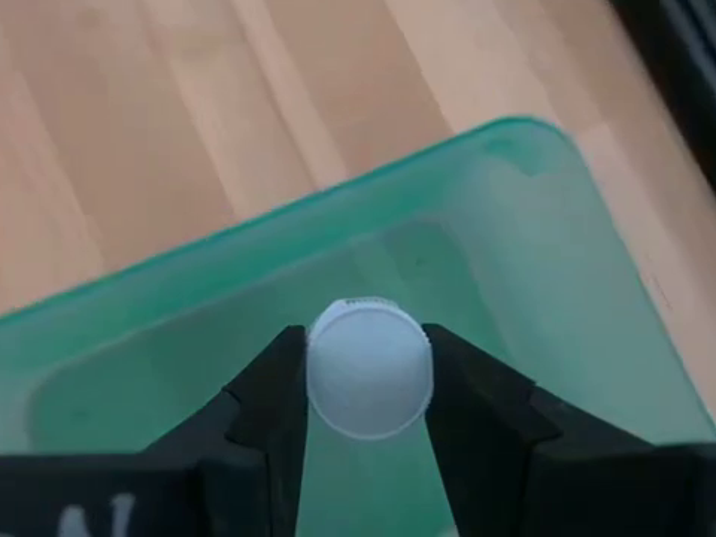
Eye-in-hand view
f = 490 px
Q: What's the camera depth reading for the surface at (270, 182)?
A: 0.180 m
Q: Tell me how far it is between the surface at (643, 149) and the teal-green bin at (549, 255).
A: 0.071 m
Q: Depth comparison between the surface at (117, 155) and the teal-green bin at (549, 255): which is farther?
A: the teal-green bin at (549, 255)
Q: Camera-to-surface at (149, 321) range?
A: 0.163 m
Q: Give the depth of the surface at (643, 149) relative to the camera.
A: 0.221 m
